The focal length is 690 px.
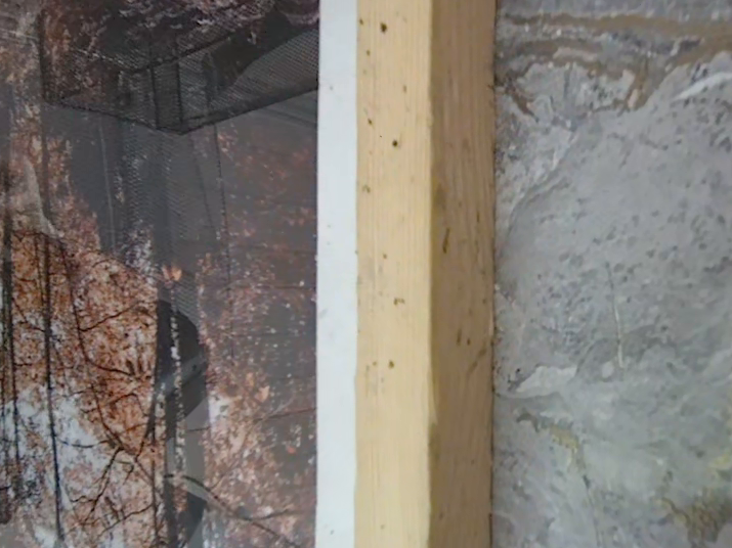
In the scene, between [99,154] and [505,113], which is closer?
[505,113]

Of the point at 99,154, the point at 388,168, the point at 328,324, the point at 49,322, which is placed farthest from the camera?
the point at 49,322

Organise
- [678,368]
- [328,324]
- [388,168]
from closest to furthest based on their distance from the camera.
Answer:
1. [678,368]
2. [388,168]
3. [328,324]

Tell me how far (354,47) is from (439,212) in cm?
4.8

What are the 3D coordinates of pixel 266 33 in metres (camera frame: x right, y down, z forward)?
(-0.022, -0.055, 0.182)

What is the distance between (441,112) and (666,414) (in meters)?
0.066

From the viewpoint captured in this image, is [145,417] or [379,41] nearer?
[379,41]

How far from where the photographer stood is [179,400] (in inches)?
8.08

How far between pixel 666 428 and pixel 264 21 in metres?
0.133

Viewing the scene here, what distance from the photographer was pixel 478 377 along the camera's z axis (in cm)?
13.5

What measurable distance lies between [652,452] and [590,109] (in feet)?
0.197

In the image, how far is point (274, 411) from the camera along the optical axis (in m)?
0.175

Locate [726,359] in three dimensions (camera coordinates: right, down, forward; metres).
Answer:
(0.059, 0.013, 0.102)

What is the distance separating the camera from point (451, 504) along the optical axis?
0.424ft

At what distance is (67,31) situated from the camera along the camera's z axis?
262mm

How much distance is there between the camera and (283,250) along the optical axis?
0.174m

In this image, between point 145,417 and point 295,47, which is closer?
point 295,47

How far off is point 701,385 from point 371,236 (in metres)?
0.067

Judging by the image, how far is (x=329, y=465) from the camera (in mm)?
159

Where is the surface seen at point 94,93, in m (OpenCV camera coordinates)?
(-0.081, -0.052, 0.246)

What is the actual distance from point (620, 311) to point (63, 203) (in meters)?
0.203

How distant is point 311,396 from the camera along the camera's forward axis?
0.541ft

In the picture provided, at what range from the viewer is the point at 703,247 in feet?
0.348
